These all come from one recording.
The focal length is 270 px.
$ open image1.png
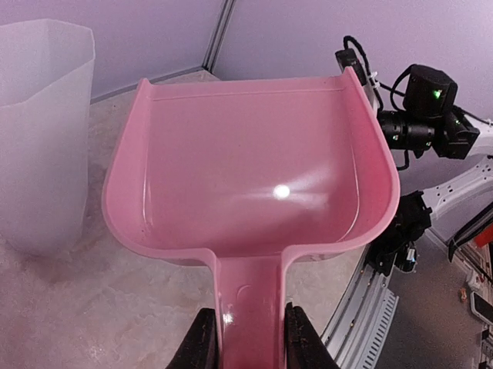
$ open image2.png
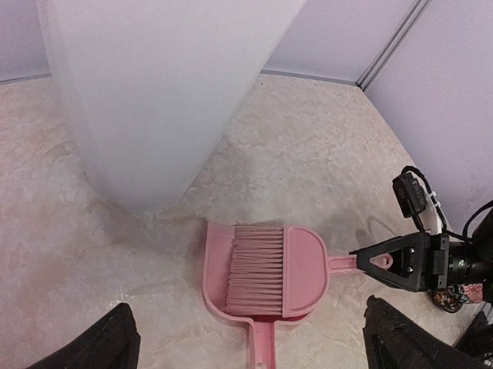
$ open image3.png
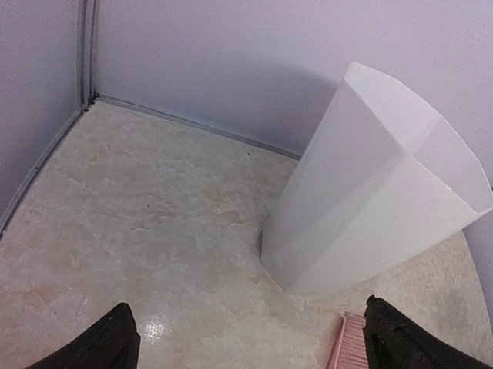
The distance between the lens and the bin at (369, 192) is 20.4 centimetres.
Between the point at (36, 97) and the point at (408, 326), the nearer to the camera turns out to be the point at (408, 326).
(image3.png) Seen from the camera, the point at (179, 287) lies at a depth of 33.8 centimetres.
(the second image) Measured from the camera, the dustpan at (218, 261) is 31.6 centimetres away.
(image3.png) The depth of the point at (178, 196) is 43.0 centimetres.
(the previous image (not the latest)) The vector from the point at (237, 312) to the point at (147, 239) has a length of 13.7 centimetres.
